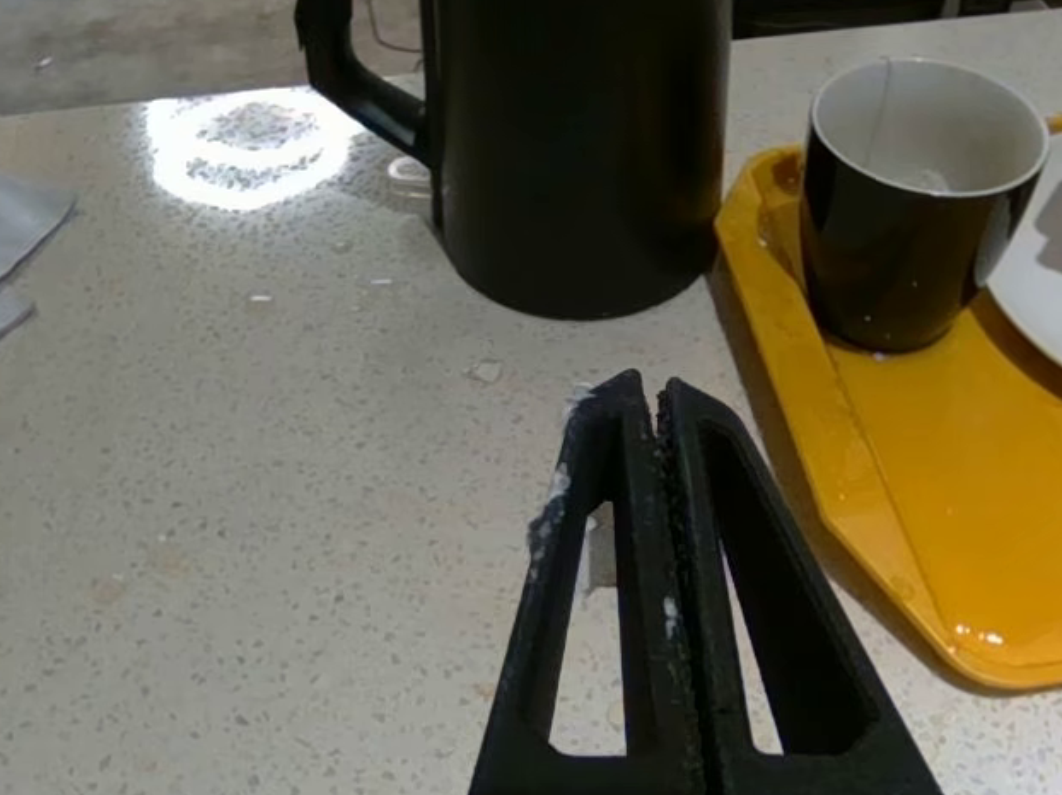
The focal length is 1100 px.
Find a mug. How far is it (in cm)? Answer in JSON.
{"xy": [924, 135], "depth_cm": 46.9}
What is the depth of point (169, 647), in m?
0.392
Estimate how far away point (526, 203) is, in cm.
45.4
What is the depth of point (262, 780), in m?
0.362
